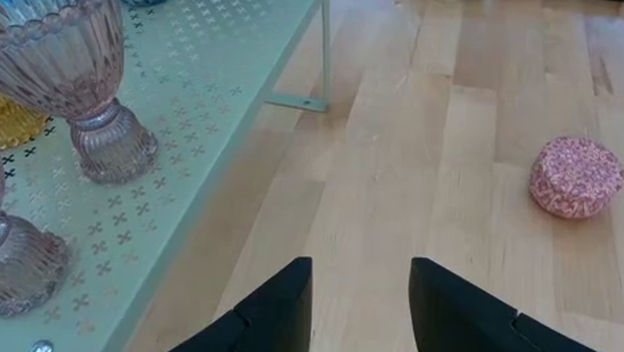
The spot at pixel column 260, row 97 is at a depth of 0.256 m.
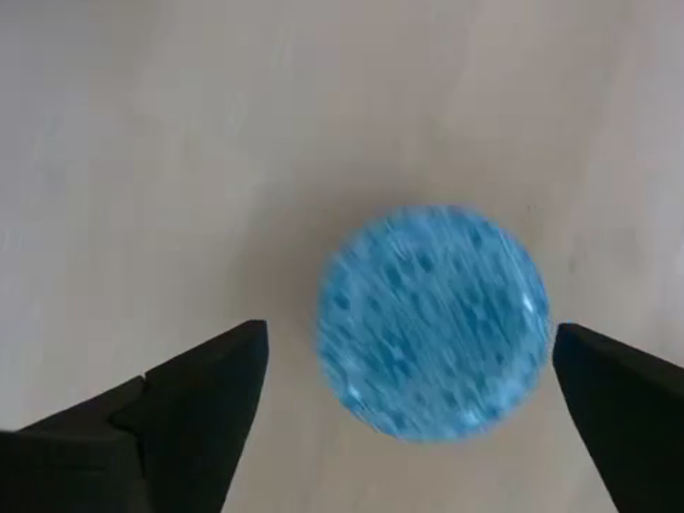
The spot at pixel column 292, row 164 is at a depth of 0.155 m.
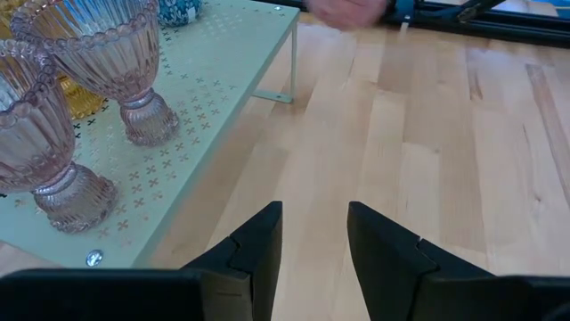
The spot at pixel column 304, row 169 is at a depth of 0.364 m.
